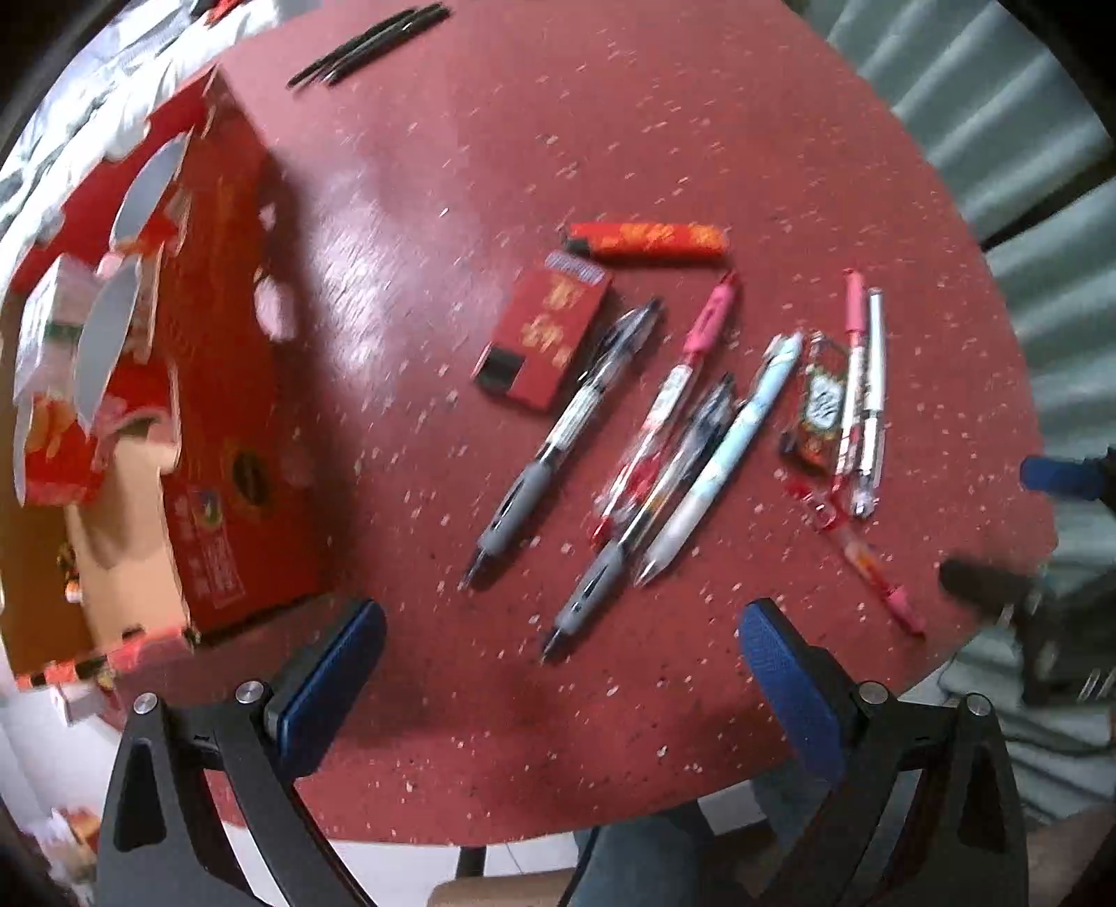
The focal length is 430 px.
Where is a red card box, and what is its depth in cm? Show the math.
Position in the image: (540, 335)
Edges: (504, 311), (586, 347)
Span in the image = √((586 - 504)² + (347 - 311)²) = 90 px
True span ≈ 3.9 cm
Depth = focal length · true span / span in the image = 430 · 3.9 / 90 = 18.6 cm
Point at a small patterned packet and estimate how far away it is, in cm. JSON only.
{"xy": [816, 412], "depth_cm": 17.7}
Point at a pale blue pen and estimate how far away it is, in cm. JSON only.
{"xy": [725, 446], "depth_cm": 17.2}
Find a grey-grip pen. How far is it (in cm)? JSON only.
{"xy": [558, 446], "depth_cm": 16.9}
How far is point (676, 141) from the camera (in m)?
0.187
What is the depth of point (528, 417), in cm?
17.7
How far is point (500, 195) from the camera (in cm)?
18.3
